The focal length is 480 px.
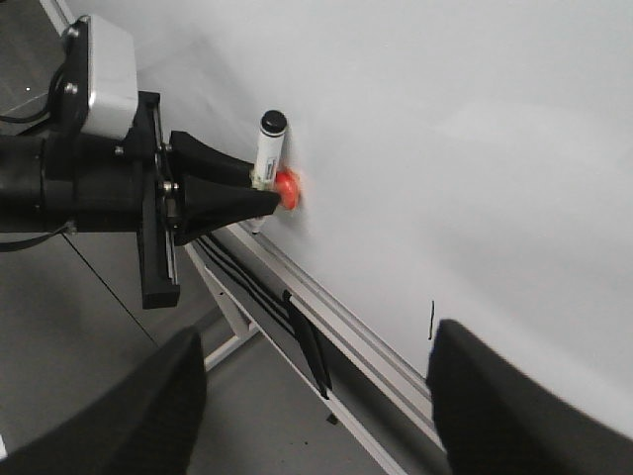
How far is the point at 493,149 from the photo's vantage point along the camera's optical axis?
0.18m

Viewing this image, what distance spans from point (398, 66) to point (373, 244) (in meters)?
0.13

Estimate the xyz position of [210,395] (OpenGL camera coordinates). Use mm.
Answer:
(-302, -460, -1332)

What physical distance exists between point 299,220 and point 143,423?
0.30 metres

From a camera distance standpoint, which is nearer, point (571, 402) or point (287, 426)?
point (571, 402)

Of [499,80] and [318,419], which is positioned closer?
[499,80]

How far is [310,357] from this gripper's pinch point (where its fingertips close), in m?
0.59

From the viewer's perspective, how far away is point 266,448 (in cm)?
120.8

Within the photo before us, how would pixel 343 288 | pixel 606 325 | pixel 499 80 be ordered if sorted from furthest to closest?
1. pixel 343 288
2. pixel 606 325
3. pixel 499 80

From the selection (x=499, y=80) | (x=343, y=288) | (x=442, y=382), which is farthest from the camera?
(x=343, y=288)

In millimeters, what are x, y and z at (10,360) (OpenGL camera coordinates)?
(-666, -286, -1048)

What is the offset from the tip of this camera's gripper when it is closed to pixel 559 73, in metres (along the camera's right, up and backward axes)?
(0.070, 0.077, -0.027)

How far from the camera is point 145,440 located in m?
0.08

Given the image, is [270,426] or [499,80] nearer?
[499,80]

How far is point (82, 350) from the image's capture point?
1.16m

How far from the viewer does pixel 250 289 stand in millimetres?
705

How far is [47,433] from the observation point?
7.0cm

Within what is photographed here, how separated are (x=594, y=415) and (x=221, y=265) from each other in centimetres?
60.6

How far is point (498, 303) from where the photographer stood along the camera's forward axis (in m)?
0.23

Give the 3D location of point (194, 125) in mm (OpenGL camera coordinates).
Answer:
(-117, 94, -449)

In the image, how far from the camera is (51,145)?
25.5 cm

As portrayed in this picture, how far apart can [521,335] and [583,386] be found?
3.3cm

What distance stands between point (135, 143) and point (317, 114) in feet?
0.35

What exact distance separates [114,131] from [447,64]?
0.16 meters

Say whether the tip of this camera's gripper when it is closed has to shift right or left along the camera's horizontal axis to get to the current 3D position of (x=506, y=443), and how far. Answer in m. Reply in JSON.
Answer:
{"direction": "right", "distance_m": 0.028}

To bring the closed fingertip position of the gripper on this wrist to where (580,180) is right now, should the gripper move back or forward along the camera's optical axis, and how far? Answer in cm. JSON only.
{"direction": "forward", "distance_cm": 4.2}

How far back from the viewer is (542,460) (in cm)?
6.3
